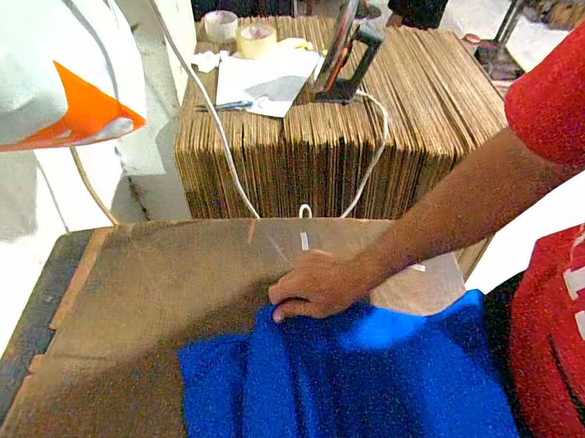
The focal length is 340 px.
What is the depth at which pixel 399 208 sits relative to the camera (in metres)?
0.857

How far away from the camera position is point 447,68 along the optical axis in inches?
42.52

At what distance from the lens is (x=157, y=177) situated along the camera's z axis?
0.882 m

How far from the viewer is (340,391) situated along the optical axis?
1.572 ft

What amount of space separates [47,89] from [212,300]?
34.1 centimetres

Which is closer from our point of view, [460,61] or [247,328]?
[247,328]

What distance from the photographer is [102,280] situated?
53.0 cm

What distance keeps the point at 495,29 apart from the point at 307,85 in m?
2.064

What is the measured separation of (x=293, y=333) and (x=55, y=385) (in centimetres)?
30.6

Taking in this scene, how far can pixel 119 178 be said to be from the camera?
86.7cm

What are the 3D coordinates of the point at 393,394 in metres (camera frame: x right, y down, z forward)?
(0.142, 0.245, 0.477)

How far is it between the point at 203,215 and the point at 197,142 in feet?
0.620

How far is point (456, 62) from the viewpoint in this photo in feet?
3.556

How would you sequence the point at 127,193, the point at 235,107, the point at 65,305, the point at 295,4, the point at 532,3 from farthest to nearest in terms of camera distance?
the point at 295,4, the point at 532,3, the point at 127,193, the point at 235,107, the point at 65,305

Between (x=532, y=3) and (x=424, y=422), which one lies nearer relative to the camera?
(x=424, y=422)

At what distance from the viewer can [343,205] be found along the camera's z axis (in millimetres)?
806

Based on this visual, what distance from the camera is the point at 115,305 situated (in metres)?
0.500

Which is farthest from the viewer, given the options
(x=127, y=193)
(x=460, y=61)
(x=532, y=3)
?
(x=532, y=3)

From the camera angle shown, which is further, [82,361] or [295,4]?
[295,4]

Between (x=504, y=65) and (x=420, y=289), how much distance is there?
6.681 feet

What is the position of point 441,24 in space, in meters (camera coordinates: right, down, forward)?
(0.885, -1.159, 1.997)

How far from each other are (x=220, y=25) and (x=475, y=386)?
94.7 centimetres

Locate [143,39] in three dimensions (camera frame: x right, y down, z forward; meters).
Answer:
(-0.258, -0.312, 0.591)
